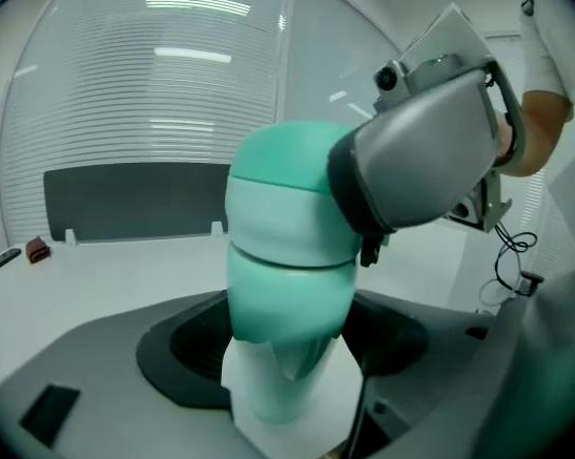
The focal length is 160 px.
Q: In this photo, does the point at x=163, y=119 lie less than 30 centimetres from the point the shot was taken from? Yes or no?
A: no
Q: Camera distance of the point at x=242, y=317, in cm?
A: 7.0 centimetres
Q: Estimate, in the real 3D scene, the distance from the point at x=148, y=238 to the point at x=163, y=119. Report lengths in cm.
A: 39.7 centimetres
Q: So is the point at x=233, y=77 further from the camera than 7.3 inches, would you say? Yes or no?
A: yes
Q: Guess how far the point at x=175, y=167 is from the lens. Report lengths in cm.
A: 40.9 centimetres
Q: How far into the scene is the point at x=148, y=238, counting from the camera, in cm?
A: 43.1 centimetres
